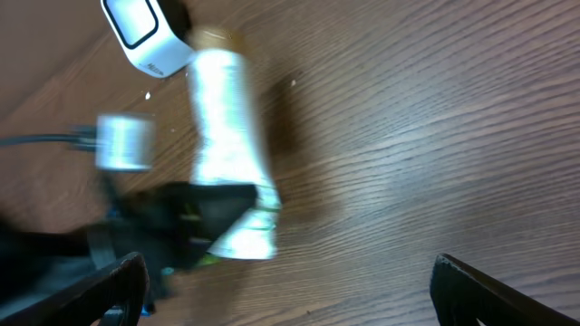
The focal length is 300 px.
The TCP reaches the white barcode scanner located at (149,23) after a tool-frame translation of 19.0 centimeters to the left, 7.8 centimeters up and 36.8 centimeters forward.
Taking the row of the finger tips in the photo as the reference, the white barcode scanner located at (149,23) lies above it.
